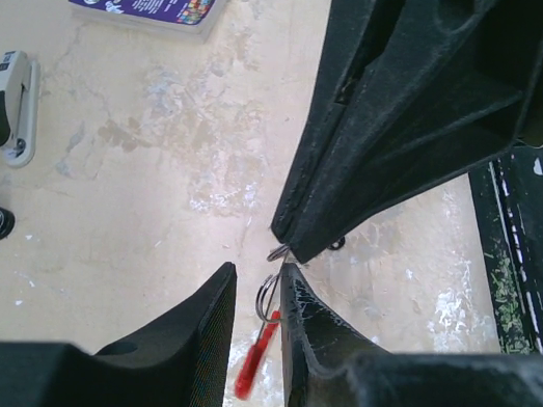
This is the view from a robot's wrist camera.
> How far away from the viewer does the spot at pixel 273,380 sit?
about 36.2 centimeters
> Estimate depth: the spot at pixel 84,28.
about 55.8 centimeters
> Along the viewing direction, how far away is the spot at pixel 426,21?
about 8.5 centimeters
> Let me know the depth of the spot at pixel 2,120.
about 45.3 centimeters
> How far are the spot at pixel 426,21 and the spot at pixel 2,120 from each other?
about 49.9 centimeters
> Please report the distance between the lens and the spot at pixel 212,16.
about 51.6 centimeters
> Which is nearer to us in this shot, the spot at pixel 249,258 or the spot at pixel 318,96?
the spot at pixel 318,96
